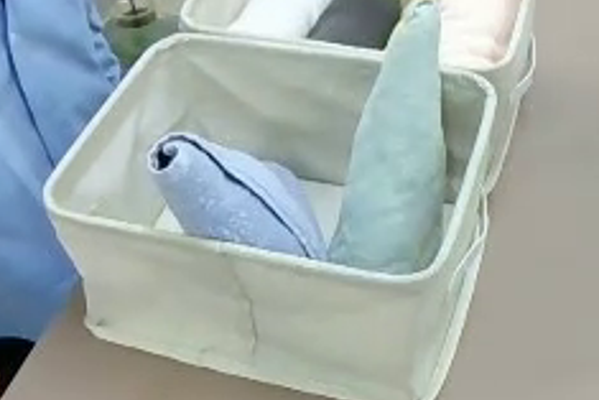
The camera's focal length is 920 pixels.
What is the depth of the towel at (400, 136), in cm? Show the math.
Physical size ≈ 6.4 cm
Edge pixels: (357, 126), (444, 146)
Apparent size = √((444 − 357)² + (146 − 126)²) = 89 px
Distance = focal length × physical size ÷ apparent size = 920 × 6.4 ÷ 89 = 66.2 cm
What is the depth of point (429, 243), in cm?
67.4
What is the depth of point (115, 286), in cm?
64.2
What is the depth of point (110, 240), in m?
0.60
